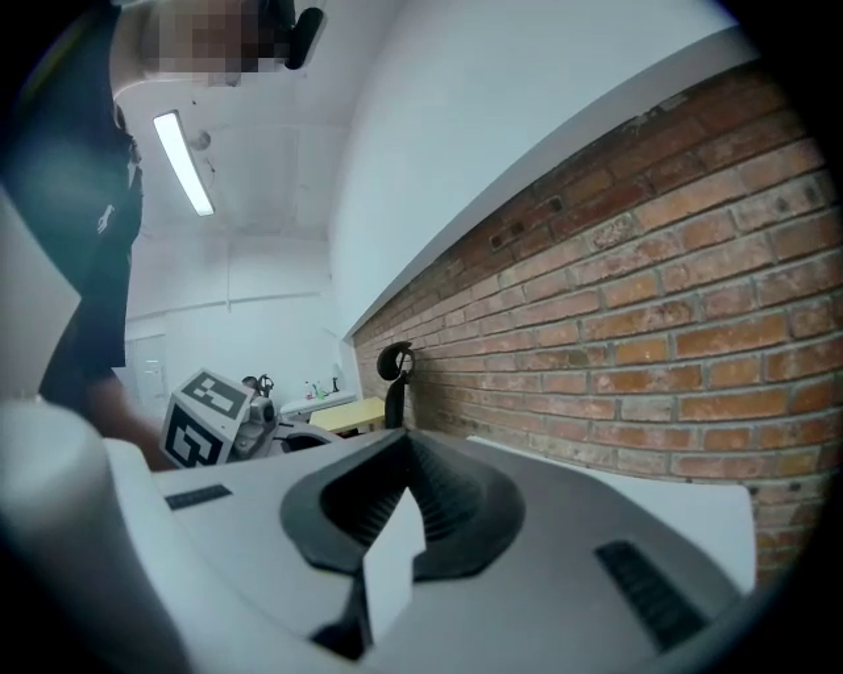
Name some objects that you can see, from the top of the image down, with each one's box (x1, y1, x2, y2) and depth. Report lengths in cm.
1. black headphones: [377, 341, 415, 380], 81.8 cm
2. black headphones: [258, 374, 275, 398], 170.8 cm
3. yellow table: [310, 398, 385, 433], 125.2 cm

